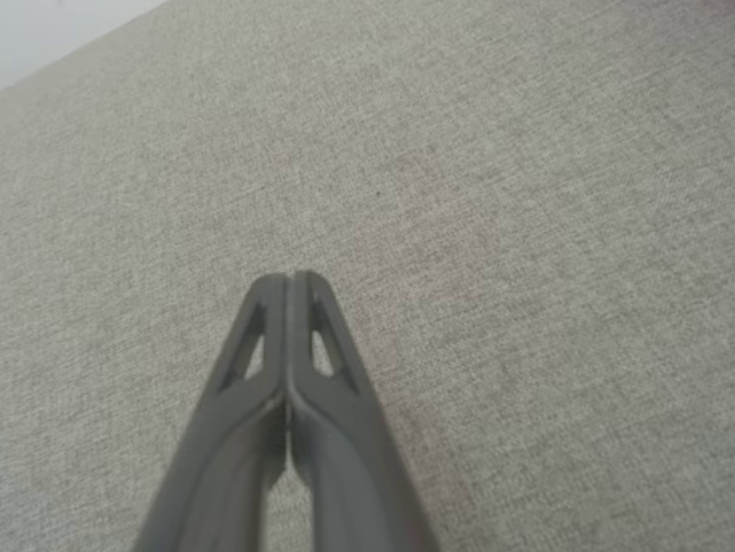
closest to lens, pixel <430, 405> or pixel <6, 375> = pixel <430, 405>
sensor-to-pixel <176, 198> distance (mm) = 225
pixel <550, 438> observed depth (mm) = 140
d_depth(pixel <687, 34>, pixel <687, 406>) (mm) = 63
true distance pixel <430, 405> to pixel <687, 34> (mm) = 137
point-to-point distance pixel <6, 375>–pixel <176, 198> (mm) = 79
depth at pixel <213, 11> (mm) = 333
